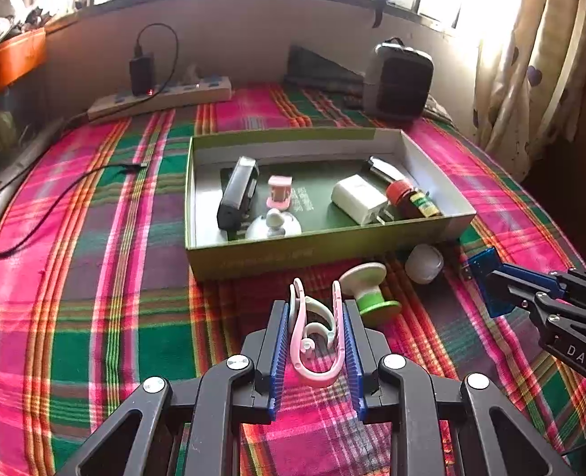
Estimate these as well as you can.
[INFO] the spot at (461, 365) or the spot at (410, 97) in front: The spot at (461, 365)
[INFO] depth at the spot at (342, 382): 14.4 centimetres
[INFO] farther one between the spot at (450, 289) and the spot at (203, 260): The spot at (450, 289)
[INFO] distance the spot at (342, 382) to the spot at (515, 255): 23.8 centimetres
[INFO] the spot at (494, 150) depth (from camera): 50.0 centimetres
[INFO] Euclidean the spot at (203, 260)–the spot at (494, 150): 65.8 centimetres
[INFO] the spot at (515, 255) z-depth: 22.9 centimetres
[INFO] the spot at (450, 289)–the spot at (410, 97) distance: 34.1 centimetres
